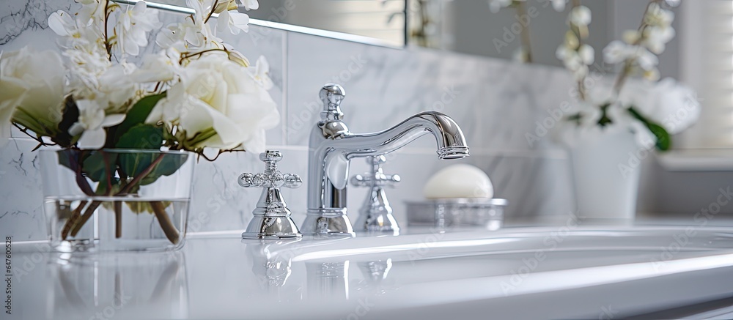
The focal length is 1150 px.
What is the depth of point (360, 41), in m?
1.364
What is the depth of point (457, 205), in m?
1.339
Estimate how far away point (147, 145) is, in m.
0.938
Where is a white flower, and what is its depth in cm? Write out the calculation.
Position in the image: (218, 105)
Opposite edges: (168, 92), (278, 120)
Size in the image = sqrt((278 - 168)**2 + (120 - 92)**2) = 114 px
Real size ~ 9.2 cm
Distance from the camera = focal length * real size / size in the image = 1150 * 9.2 / 114 = 92.8 cm
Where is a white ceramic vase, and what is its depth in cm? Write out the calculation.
Position in the image: (607, 176)
Opposite edges: (603, 218), (611, 131)
Size in the image = sqrt((611 - 603)**2 + (218 - 131)**2) = 87 px
Real size ~ 12.1 cm
Distance from the camera = focal length * real size / size in the image = 1150 * 12.1 / 87 = 159.9 cm
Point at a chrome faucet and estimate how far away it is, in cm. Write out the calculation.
Position in the image: (359, 145)
Opposite edges: (308, 187), (440, 113)
Size in the image = sqrt((440 - 308)**2 + (187 - 113)**2) = 151 px
Real size ~ 15.3 cm
Distance from the camera = focal length * real size / size in the image = 1150 * 15.3 / 151 = 116.5 cm
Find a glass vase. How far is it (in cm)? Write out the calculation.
Position in the image: (116, 199)
Opposite edges: (44, 199), (189, 199)
Size in the image = 189 - 44 = 145 px
Real size ~ 11.7 cm
Distance from the camera = focal length * real size / size in the image = 1150 * 11.7 / 145 = 92.8 cm
